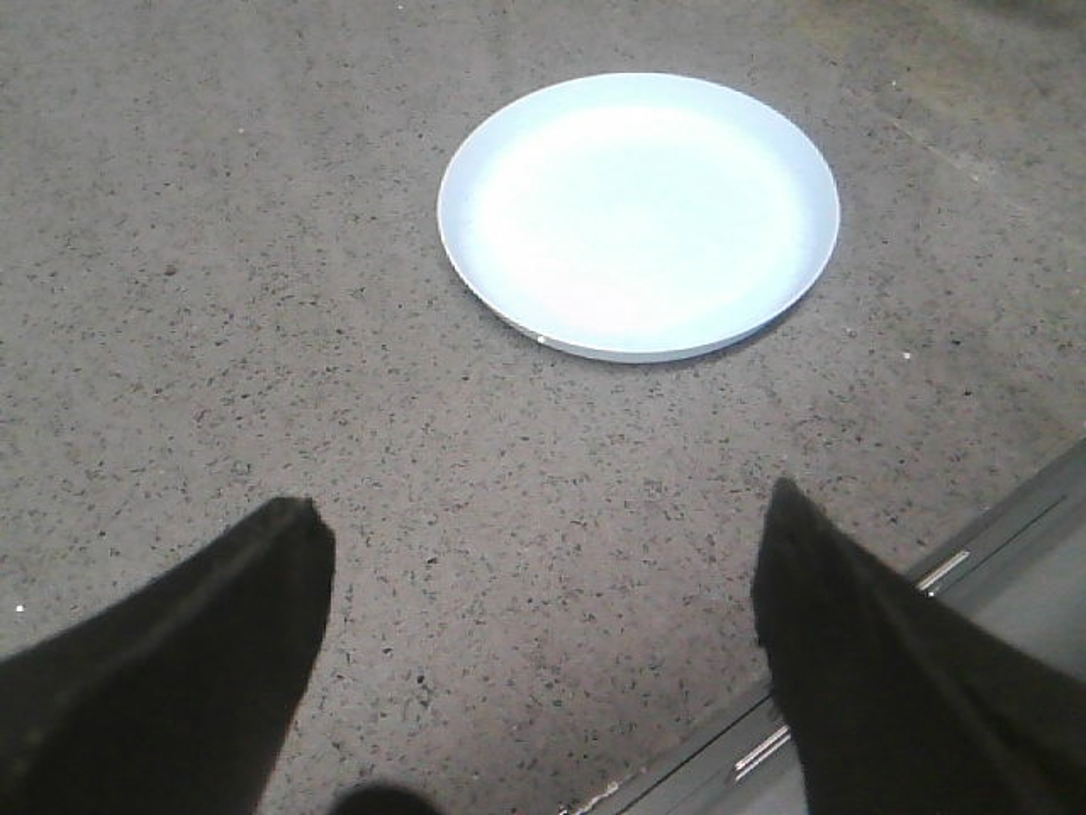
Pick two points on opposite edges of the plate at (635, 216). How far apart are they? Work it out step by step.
True span ≈ 18.1 cm
Edge pixels: (438, 218), (839, 218)
Span in pixels = 839 − 438 = 401 px
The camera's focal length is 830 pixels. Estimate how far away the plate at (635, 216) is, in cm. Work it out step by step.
Depth = focal length × true span / span in pixels = 830 × 18.1 / 401 = 37.5 cm
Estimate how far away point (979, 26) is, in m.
0.481
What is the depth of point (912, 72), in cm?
46.0
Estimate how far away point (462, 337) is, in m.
0.366
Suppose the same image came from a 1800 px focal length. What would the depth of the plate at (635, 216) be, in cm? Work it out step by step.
Depth = focal length × true span / span in pixels = 1800 × 18.1 / 401 = 81.2 cm
